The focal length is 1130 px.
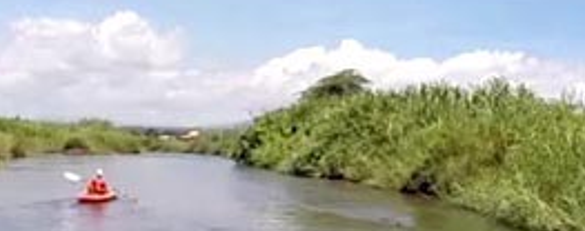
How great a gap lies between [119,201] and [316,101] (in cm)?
3213

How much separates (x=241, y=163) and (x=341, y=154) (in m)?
22.6

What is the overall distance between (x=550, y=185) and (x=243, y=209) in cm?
813

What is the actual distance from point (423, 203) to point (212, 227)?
9287mm

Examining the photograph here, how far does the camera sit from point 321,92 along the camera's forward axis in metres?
63.6

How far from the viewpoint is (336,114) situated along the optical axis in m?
49.1

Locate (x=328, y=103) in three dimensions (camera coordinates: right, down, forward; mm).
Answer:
(1844, -628, 58091)

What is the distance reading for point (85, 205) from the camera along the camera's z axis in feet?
90.4

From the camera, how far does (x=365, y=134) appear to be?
44723mm

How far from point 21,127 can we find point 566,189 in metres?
58.5

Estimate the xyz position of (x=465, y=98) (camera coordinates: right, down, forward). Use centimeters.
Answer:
(615, -59, 3974)

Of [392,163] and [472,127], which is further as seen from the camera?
[392,163]

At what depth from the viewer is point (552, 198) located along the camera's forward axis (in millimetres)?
24270

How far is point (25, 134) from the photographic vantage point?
75.2 m

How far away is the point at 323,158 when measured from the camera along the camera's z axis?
48021mm

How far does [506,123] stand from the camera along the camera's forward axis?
31420mm

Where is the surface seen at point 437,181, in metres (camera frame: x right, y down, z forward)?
(4.35, 1.97, 33.69)

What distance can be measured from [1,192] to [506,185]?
14.9 m

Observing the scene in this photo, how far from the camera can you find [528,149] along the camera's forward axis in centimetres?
2678
